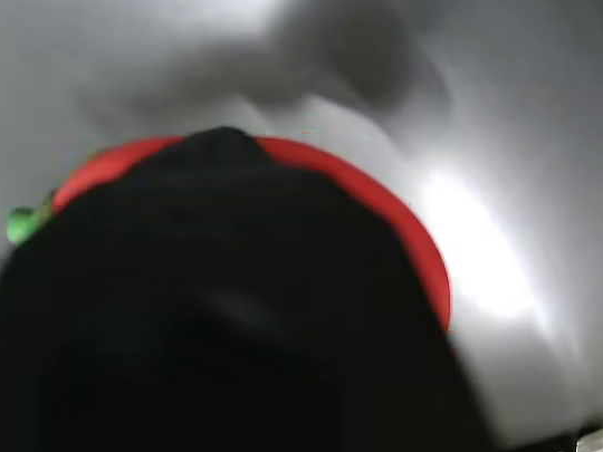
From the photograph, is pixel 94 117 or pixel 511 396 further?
pixel 511 396

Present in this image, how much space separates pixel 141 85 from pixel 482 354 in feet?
0.679

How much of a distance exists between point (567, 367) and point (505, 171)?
153 millimetres

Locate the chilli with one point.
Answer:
(391, 207)

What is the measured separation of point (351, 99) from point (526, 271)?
0.109m

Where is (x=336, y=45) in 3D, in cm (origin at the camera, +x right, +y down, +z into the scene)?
(1.1, -5.5, 13.8)

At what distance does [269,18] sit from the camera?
13.4 centimetres

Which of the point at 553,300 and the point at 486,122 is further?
the point at 553,300

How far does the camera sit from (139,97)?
6.26 inches

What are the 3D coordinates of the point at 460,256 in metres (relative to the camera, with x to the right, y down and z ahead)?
(0.065, 0.012, 0.189)

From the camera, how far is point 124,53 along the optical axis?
147 millimetres

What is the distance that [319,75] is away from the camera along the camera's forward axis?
14.6cm

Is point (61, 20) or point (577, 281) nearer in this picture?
point (61, 20)

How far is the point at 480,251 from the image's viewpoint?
0.186 metres

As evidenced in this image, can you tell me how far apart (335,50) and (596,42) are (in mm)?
87

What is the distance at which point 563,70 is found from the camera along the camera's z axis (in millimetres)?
129

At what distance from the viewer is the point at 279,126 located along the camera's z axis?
16.1 centimetres

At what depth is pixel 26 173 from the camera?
19.2cm
